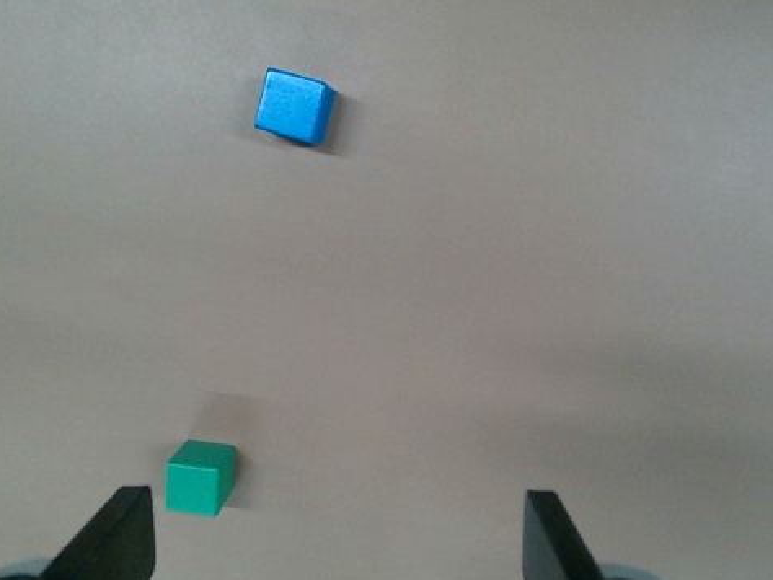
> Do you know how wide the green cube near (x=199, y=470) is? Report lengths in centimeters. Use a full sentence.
The green cube near (x=199, y=470) is approximately 6.3 centimeters in width.
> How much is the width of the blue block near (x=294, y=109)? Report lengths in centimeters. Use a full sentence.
The real-world width of the blue block near (x=294, y=109) is close to 5.6 centimeters.
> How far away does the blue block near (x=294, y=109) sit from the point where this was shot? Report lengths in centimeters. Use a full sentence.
The distance between the lens and the blue block near (x=294, y=109) is 50.5 centimeters.
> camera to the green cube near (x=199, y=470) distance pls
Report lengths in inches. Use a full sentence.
The distance between the lens and the green cube near (x=199, y=470) is 22.4 inches.
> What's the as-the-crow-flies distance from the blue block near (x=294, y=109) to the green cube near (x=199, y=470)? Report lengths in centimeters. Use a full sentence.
The direct distance between the blue block near (x=294, y=109) and the green cube near (x=199, y=470) works out to 33.0 centimeters.
